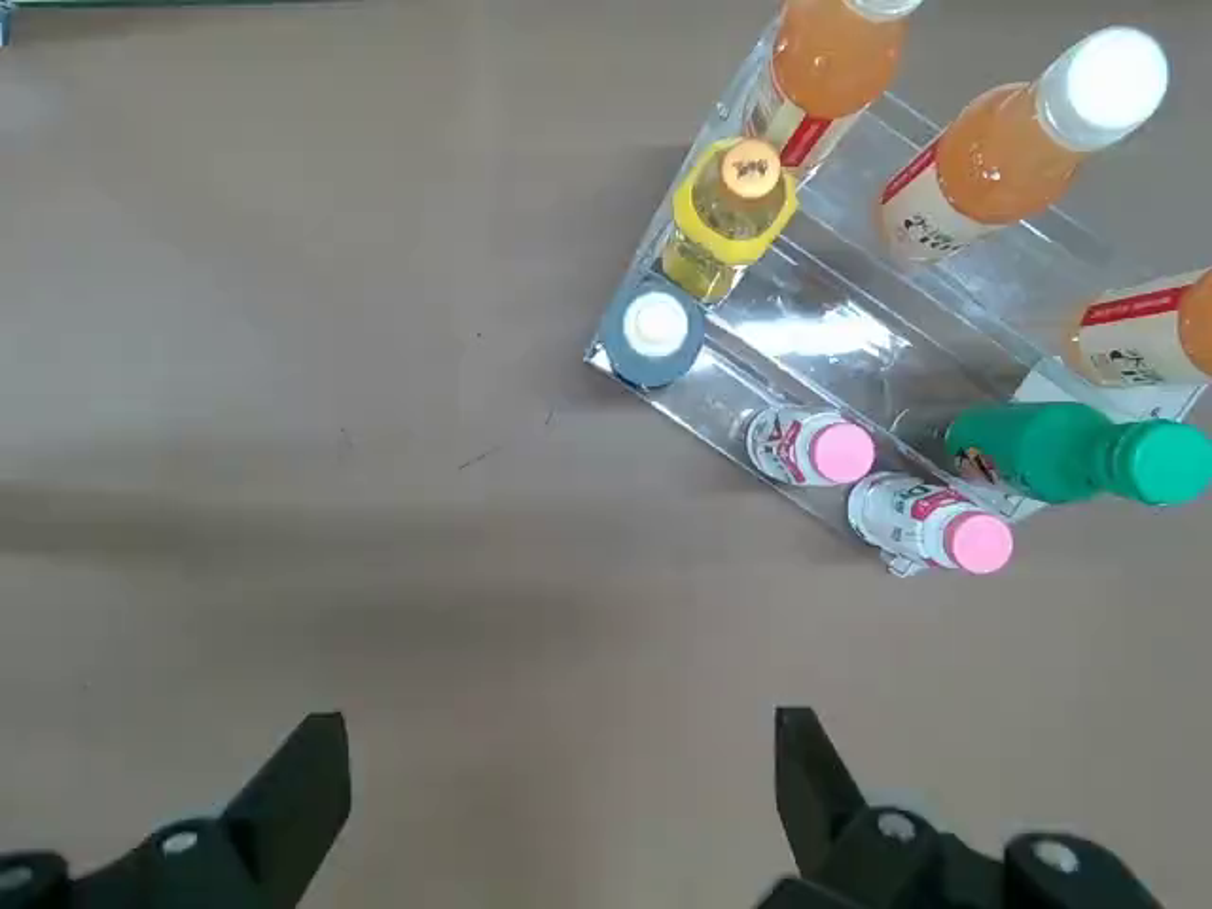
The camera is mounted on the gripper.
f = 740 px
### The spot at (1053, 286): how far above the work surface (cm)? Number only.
19.4

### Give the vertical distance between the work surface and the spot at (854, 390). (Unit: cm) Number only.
6.3

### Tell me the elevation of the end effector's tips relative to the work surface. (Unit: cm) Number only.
52.2

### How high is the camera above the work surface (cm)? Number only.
67.3

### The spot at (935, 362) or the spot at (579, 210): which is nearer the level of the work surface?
spot at (579, 210)

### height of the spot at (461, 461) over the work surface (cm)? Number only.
0.0

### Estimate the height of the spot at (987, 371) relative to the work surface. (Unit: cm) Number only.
7.5

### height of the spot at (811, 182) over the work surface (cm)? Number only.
19.1

